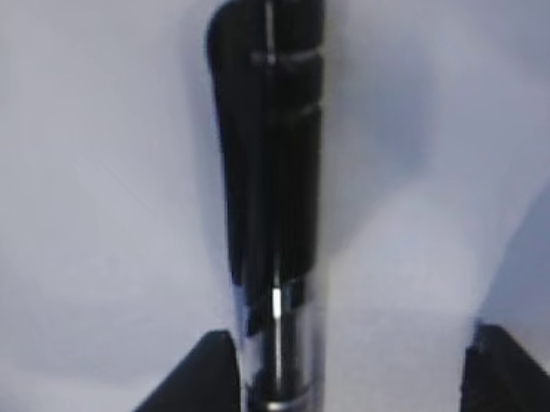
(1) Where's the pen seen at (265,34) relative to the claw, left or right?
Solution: left
